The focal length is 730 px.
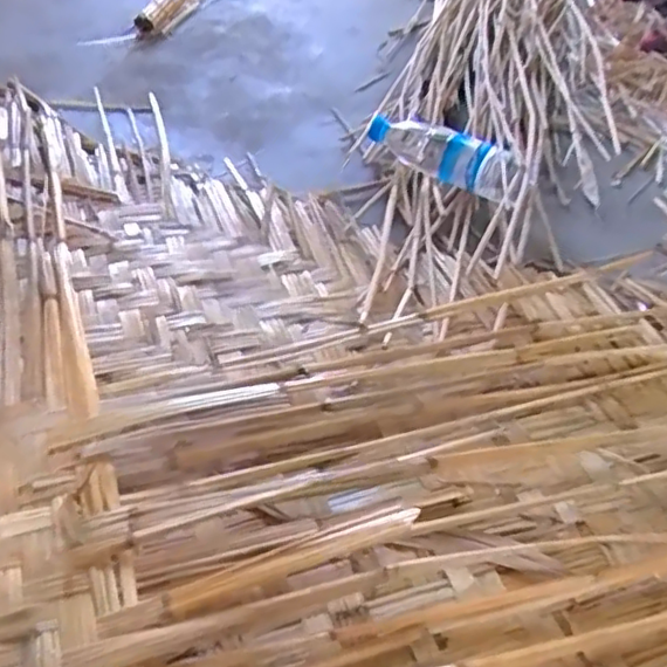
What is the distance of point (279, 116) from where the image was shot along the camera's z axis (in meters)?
1.21

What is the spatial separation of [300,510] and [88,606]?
165 millimetres

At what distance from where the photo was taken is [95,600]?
0.49m

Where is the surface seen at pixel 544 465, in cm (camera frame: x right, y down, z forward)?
(17.7, 11.0, 61.1)

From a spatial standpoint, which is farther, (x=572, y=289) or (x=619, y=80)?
(x=619, y=80)

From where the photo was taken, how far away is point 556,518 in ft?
1.88

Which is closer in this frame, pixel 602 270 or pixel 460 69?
pixel 602 270

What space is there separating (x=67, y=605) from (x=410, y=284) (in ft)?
1.50

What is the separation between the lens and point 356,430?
0.62m

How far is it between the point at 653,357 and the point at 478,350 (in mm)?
171

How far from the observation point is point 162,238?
2.674 ft

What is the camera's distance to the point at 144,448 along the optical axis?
0.59m

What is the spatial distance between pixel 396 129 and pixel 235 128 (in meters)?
0.26

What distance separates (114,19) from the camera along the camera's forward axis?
4.822ft

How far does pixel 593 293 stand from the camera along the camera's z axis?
79.2 centimetres

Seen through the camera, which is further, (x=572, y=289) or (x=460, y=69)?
(x=460, y=69)

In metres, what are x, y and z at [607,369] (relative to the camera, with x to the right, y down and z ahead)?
(0.260, 0.034, 0.692)

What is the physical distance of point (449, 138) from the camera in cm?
92.3

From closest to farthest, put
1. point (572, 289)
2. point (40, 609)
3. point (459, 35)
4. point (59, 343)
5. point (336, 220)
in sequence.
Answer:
point (40, 609) < point (59, 343) < point (572, 289) < point (336, 220) < point (459, 35)

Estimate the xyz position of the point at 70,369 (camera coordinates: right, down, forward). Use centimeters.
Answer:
(-23.1, 3.1, 64.0)

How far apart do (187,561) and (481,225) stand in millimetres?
580

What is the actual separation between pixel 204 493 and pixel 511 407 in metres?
0.27

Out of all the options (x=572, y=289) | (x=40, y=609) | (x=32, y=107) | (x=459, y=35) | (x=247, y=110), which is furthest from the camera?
(x=459, y=35)
